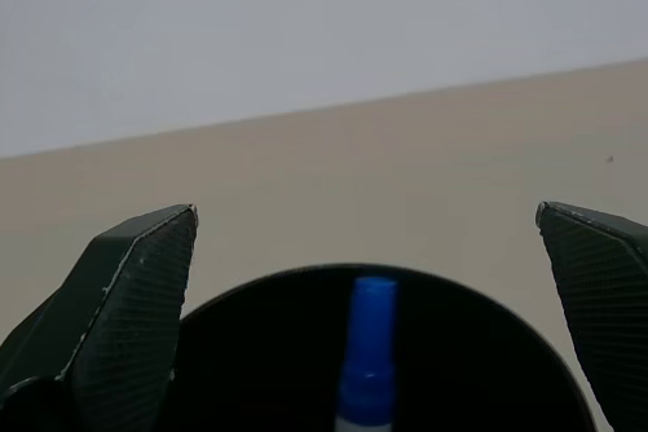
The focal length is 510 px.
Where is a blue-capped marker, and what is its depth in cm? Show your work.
Position in the image: (367, 374)
Edge pixels: (340, 379), (394, 384)
Size in pixels = √((394 − 340)² + (384 − 379)²) = 54 px
Physical size ≈ 1.4 cm
Depth = focal length × physical size ÷ size in pixels = 510 × 1.4 ÷ 54 = 13.2 cm
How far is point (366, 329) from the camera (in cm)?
12.7
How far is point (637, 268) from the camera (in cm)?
7.0
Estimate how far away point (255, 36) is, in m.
0.599
